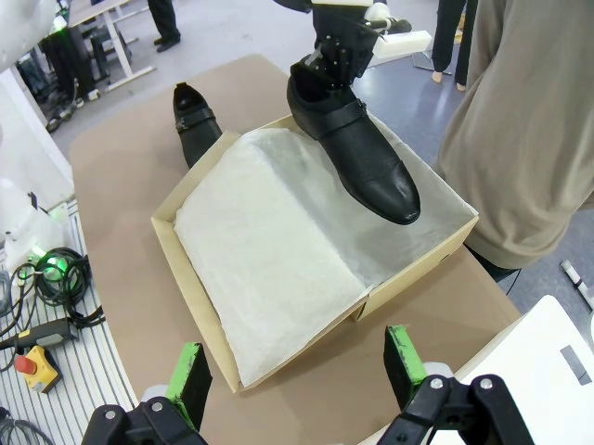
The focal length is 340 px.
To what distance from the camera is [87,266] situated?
2.143 ft

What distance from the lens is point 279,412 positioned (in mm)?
431

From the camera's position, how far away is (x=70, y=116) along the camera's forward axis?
82.62 inches

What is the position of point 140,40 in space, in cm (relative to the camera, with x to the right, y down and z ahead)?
(-144.6, -184.2, 264.5)

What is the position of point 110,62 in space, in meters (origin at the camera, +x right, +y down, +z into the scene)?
(-1.636, -1.541, 2.484)

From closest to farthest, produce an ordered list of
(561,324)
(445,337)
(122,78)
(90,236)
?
(561,324) → (445,337) → (90,236) → (122,78)

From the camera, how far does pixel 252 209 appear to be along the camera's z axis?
452 millimetres

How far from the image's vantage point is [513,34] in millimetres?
323

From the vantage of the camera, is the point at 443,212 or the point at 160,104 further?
the point at 160,104

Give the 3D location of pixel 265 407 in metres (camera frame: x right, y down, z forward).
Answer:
(-0.037, 0.248, 0.437)

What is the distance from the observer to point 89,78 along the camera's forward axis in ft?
6.842

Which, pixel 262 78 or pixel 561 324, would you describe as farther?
pixel 262 78

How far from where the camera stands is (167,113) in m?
0.807

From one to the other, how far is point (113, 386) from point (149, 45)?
2.927m

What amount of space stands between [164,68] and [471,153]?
94.79 inches

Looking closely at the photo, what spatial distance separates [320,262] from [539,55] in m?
0.393

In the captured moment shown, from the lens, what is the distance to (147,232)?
0.627 metres

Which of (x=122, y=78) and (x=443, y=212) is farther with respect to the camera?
(x=122, y=78)

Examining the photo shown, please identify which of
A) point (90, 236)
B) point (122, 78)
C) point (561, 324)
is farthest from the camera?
point (122, 78)

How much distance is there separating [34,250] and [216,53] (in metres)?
2.044

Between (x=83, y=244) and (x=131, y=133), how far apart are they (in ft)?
1.053

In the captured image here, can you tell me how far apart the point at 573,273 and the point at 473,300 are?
1.091 meters

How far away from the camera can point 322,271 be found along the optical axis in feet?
1.287
